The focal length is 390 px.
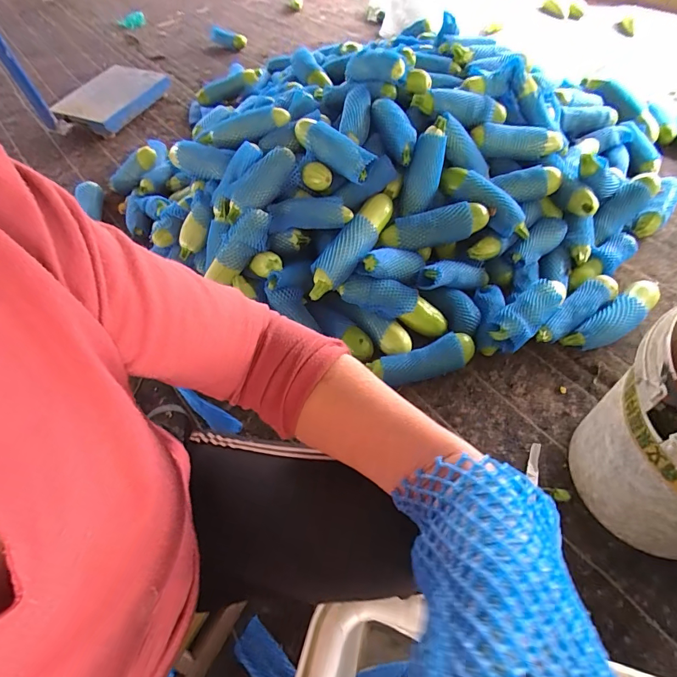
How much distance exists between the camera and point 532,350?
2.834ft

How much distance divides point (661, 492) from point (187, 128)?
1.648 meters

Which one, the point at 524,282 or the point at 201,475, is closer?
the point at 201,475

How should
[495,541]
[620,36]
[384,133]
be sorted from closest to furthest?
1. [495,541]
2. [384,133]
3. [620,36]

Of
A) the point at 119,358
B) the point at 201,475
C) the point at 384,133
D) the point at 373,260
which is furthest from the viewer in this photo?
the point at 384,133

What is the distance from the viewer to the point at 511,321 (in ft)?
2.623

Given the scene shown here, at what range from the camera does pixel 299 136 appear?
0.885 m

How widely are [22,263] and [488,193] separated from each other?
88.8 cm

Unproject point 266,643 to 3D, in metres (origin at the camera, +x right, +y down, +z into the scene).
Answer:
(-0.109, 0.465, 0.599)

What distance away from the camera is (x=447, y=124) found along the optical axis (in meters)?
0.852

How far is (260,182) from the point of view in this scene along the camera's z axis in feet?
2.901

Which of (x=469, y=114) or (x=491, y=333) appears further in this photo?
(x=469, y=114)

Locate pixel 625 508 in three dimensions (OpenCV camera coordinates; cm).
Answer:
(42.5, 25.1, 58.2)

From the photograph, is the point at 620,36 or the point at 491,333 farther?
the point at 620,36

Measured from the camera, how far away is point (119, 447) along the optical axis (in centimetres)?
22.1

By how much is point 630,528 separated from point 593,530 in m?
0.079

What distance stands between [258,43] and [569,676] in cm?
217.6

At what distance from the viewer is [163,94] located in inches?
61.25

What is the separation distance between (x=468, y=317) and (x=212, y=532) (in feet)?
2.214

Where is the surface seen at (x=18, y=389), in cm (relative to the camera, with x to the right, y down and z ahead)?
(-14.5, 2.3, 17.9)

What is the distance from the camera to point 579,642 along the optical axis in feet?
0.583

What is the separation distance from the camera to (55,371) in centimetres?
19.3

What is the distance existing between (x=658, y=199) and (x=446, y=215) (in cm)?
58.0
